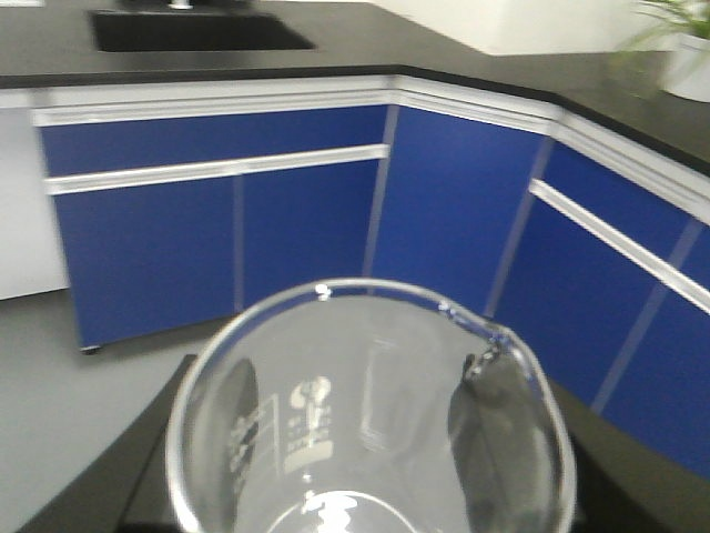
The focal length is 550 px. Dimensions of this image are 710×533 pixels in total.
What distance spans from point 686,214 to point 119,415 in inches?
50.09

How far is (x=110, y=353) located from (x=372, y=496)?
4.990 feet

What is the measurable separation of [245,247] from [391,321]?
132.9 centimetres

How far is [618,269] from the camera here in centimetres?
116.0

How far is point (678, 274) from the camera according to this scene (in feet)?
3.412

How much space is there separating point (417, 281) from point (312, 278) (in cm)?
30.8

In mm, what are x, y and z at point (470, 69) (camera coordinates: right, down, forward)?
(279, -423, 1314)

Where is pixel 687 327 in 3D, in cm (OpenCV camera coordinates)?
(62.6, 15.0, 104.1)

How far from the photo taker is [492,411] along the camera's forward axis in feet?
0.333

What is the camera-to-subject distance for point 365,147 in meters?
1.405

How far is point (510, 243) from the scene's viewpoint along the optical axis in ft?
4.709

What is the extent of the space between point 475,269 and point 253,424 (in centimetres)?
145.2

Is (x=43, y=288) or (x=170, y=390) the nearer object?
(x=170, y=390)

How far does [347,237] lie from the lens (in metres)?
1.542

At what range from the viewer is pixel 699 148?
1.002m

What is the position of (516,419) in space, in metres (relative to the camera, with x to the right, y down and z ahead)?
(0.028, 0.029, 0.094)

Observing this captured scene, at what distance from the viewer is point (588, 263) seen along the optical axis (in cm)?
122.8

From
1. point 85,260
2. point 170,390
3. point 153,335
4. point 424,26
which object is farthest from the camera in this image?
point 424,26

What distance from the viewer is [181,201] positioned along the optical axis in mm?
1265

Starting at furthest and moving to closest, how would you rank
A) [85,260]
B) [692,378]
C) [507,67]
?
[507,67] → [85,260] → [692,378]

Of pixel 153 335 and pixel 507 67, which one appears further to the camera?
pixel 153 335

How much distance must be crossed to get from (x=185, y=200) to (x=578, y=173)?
2.897ft

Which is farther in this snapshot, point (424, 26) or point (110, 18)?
point (424, 26)
